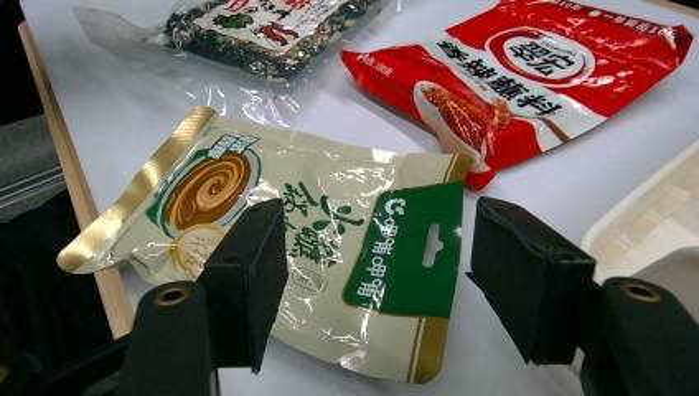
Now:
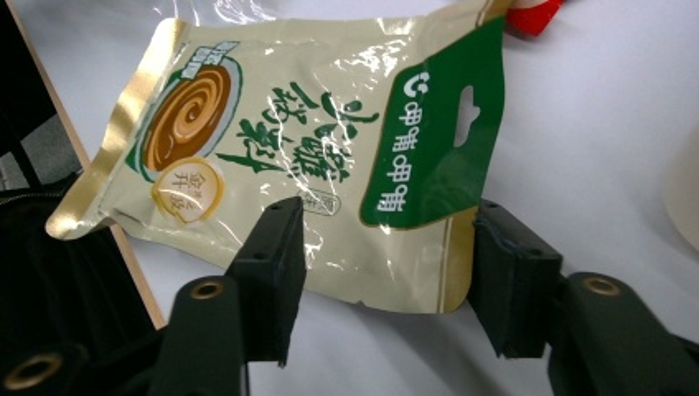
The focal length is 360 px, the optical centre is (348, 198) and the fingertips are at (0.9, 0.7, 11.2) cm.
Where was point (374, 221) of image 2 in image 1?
[354, 302]
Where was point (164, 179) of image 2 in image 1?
[183, 237]
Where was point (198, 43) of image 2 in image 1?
[223, 131]
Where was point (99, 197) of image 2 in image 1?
[114, 240]
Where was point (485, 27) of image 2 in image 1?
[451, 184]
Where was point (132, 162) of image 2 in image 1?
[153, 217]
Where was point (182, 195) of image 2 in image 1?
[196, 254]
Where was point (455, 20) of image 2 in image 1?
[429, 168]
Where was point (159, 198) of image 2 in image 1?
[175, 253]
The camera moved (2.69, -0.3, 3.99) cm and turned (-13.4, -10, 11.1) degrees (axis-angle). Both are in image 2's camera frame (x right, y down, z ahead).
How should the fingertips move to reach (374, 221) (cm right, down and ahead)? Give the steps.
Match in image 1: (354, 302)
Lens distortion: small
Corrected for the turn = (354, 302) rotated by (13.4, 10, -11.1) degrees = (428, 208)
Shift in x = 428 − 374 = 54 px
Pixels from centre = 428 − 348 = 80 px
Depth = (focal length × move right − pixels from centre × move ahead) / shift = (360 × 2.69 − 80 × 3.99) / 54 = (968.4 − 319.2) / 54 = 649.2 / 54 = 12.0 cm
Right of the camera = (x − centre x) × depth / focal length = (374 − 348) × 12.0 / 360 = 0.9 cm
Down from the camera = (y − centre y) × depth / focal length = (221 − 198) × 12.0 / 360 = 0.8 cm
Offset = (right, down, depth) − fingertips = (0.9, 0.8, 12.0) − (0.9, 0.7, 11.2) = (0.0, 0.1, 0.8) cm
If I closed now, would that point be between the fingertips? maybe
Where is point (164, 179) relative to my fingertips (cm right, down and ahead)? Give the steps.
Match in image 1: (183, 237)
Lens distortion: small
Corrected for the turn = (183, 237) rotated by (13.4, 10, -11.1) degrees = (257, 176)
Shift in x = 257 − 164 = 93 px
Pixels from centre = 257 − 348 = -91 px
Depth = (focal length × move right − pixels from centre × move ahead) / shift = (360 × 2.69 − (-91) × 3.99) / 93 = (968.4 − (-363.09)) / 93 = 1331.49 / 93 = 14.3 cm
Right of the camera = (x − centre x) × depth / focal length = (164 − 348) × 14.3 / 360 = -7.3 cm
Down from the camera = (y − centre y) × depth / focal length = (179 − 198) × 14.3 / 360 = -0.8 cm
Offset = (right, down, depth) − fingertips = (-7.3, -0.8, 14.3) − (0.9, 0.7, 11.2) = (-8.2, -1.5, 3.1) cm
If I closed now, would that point be between the fingertips? no
